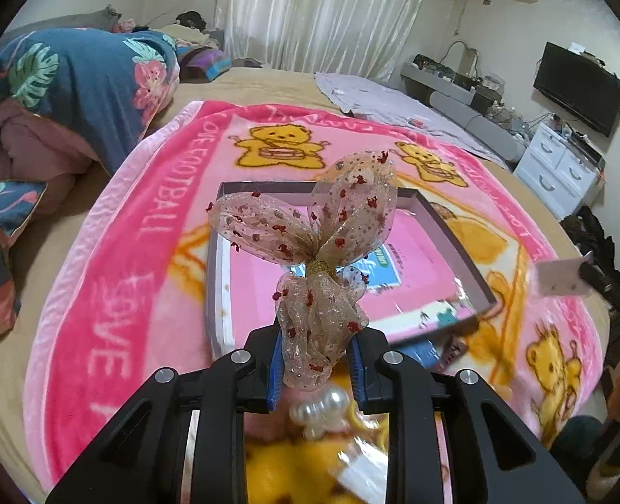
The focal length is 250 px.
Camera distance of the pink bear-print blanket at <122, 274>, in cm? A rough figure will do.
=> It's 23 centimetres away.
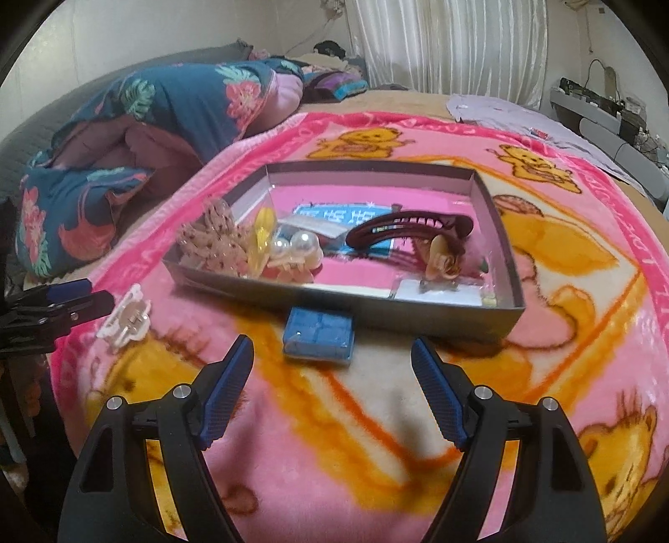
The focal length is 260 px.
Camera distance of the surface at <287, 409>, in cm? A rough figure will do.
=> It's 14 centimetres away.
